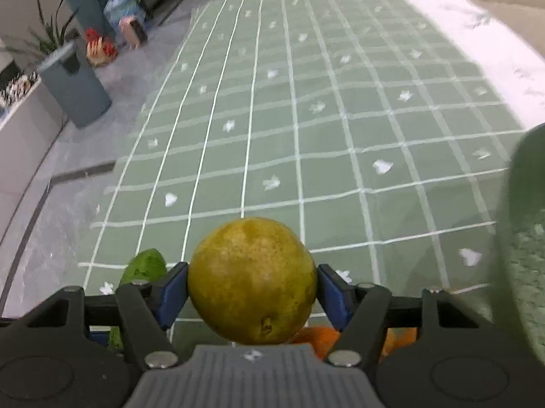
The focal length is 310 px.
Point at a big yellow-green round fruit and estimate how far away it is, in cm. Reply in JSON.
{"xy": [252, 277], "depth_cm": 10.9}
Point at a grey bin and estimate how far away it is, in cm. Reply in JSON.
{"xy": [73, 90], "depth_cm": 125.8}
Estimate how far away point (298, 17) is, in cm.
49.2
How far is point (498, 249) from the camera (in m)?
0.17
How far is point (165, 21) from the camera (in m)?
2.24
